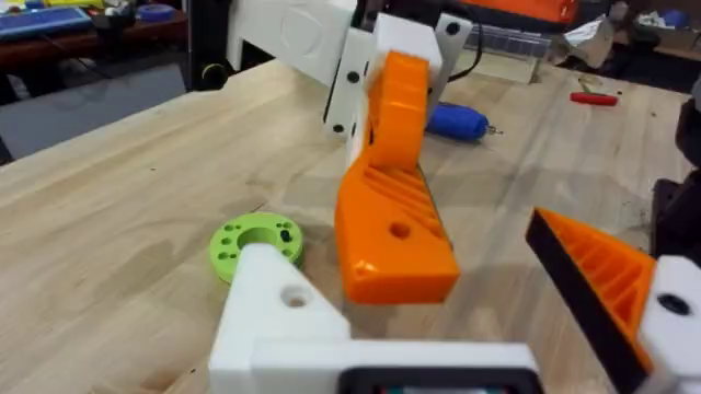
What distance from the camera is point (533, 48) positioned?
29.19 inches

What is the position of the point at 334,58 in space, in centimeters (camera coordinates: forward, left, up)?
(27.8, 0.9, 9.9)

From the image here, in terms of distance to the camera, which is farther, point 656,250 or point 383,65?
point 656,250

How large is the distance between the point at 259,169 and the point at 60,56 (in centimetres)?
108.8

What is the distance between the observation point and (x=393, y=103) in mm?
177

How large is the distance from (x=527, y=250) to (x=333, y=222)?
0.206 metres

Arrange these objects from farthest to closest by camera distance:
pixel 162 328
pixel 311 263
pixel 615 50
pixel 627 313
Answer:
pixel 615 50, pixel 311 263, pixel 162 328, pixel 627 313

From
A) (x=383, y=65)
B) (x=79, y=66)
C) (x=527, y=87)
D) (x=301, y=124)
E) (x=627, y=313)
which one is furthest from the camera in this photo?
(x=79, y=66)

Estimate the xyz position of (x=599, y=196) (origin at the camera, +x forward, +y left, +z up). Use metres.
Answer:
(0.494, -0.313, 0.006)

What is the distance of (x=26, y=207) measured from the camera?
0.441 meters

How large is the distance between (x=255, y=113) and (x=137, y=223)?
284 millimetres

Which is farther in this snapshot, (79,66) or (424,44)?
(79,66)

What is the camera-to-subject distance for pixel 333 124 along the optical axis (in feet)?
1.006

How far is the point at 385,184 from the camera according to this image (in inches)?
6.83

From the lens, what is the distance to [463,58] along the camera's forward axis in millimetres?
820

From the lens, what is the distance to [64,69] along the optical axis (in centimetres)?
131.1

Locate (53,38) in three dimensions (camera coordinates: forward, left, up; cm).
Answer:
(118.7, 87.7, 48.3)

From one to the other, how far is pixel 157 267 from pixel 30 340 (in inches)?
4.18

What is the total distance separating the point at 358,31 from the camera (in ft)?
0.837

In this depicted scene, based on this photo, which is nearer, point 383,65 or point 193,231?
point 383,65

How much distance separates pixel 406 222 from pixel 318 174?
36.3 cm

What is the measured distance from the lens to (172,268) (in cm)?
37.9

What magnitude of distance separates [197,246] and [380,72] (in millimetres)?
287
